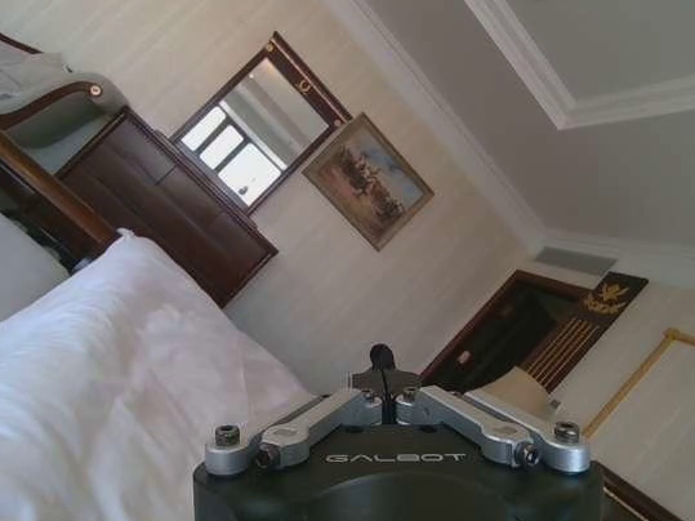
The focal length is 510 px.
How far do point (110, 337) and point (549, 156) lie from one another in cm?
306.4

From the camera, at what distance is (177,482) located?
1.698ft

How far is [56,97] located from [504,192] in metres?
3.02

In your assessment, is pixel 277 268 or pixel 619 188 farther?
pixel 277 268

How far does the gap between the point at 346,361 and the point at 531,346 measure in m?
1.38

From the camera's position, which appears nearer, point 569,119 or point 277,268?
point 569,119

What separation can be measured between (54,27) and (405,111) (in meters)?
2.26

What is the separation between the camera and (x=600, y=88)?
8.565ft

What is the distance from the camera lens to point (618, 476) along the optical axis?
2.21 m

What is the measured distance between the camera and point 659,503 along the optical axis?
2.04 metres

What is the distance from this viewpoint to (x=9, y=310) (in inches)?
36.56

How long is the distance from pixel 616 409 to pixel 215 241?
2.31m

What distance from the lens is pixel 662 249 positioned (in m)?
3.03

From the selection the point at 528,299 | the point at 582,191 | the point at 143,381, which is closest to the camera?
the point at 143,381

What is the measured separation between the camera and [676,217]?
2.74m

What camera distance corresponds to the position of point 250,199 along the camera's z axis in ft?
11.20

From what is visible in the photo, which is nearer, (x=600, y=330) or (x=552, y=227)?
(x=600, y=330)

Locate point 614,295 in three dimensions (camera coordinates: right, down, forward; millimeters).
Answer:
(1618, 216, 3048)

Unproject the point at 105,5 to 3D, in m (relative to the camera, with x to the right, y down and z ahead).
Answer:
(-1.450, -1.525, 3.054)

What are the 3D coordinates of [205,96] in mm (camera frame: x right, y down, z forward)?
(-907, -1054, 3276)

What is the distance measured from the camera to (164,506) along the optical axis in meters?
0.47

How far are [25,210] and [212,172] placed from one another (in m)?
1.08

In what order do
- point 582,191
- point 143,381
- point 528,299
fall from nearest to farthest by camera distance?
point 143,381 < point 582,191 < point 528,299
